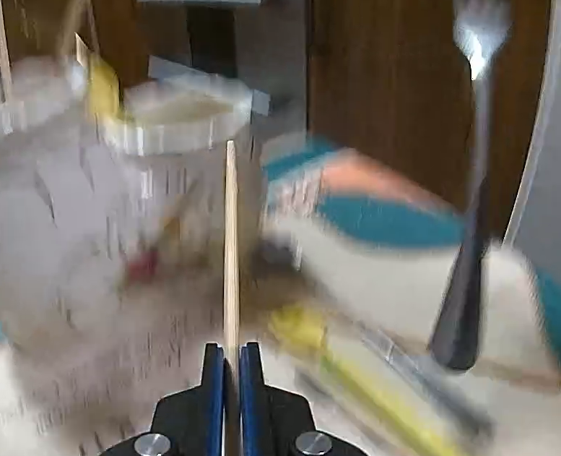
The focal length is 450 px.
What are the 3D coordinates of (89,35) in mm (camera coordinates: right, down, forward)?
(-669, -710, 1402)

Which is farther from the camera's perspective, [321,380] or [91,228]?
[321,380]

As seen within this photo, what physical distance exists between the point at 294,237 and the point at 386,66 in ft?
1.409

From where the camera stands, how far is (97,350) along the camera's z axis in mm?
213

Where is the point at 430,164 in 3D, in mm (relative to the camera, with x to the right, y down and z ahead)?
(223, -94, 628)

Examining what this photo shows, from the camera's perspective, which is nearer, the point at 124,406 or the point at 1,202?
the point at 1,202

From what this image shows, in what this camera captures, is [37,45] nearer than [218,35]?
No

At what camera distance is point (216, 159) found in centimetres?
20.9

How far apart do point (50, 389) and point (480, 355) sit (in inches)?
8.73

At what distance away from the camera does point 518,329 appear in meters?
0.223

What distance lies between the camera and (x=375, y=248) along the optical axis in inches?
11.21

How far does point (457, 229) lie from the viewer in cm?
30.0

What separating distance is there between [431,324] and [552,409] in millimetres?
84

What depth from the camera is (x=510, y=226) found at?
44.8 cm

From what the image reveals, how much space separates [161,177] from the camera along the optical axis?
20.3cm

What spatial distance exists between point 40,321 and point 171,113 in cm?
14.0

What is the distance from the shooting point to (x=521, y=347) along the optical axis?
213 mm

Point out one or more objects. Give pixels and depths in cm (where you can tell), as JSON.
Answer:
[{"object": "metal fork", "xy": [475, 181]}, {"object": "patterned mat", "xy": [385, 218], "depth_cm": 31.2}, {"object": "single wooden chopstick", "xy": [231, 240], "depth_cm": 16.7}]
